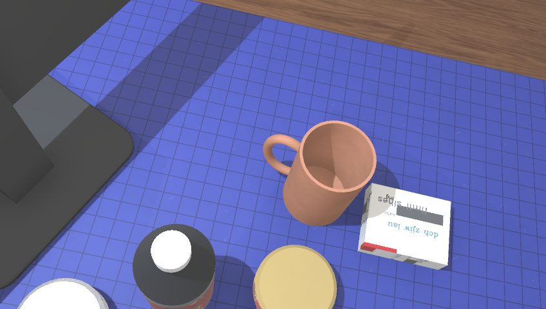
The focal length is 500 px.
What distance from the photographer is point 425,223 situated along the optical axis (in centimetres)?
56.6

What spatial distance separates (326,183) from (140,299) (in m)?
0.243

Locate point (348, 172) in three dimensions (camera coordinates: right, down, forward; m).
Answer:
(0.085, 0.020, 0.569)

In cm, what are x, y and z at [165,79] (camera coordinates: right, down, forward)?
(-13.5, -9.4, 63.2)

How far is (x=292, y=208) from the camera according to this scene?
1.849ft

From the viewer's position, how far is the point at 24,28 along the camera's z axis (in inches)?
17.01

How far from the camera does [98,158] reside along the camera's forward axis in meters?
0.567

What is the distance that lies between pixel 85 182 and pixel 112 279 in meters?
0.111

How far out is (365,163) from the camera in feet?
1.699

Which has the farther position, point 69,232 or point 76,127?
point 76,127

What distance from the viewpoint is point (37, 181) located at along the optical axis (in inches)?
21.40

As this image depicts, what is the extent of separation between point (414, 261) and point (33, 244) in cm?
40.8

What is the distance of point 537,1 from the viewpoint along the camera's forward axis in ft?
5.722

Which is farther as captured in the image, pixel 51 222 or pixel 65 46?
pixel 51 222

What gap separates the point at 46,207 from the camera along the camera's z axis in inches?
21.17

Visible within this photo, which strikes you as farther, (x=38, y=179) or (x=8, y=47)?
(x=38, y=179)

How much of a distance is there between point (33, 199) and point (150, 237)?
19.2 cm
